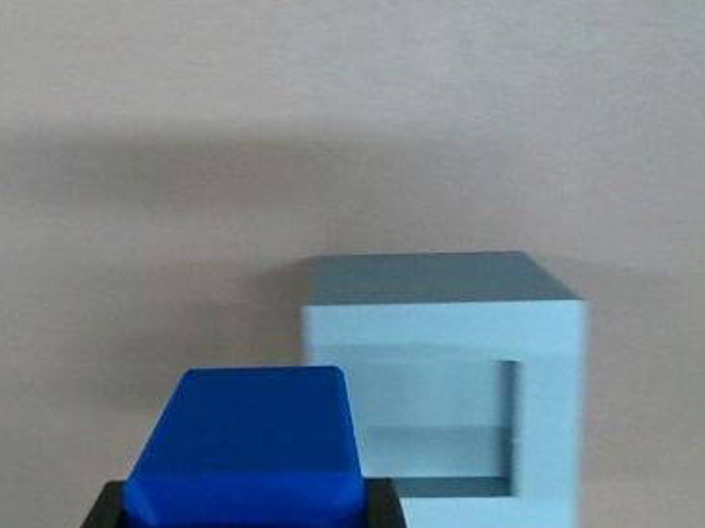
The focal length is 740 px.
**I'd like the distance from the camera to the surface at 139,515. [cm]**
Somewhere near 13.6 centimeters.

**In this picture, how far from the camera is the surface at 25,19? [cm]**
29.1 centimeters.

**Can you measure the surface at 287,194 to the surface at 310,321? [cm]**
Approximately 8.4 centimeters.

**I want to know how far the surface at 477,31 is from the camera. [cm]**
It's about 29.9 centimeters away.

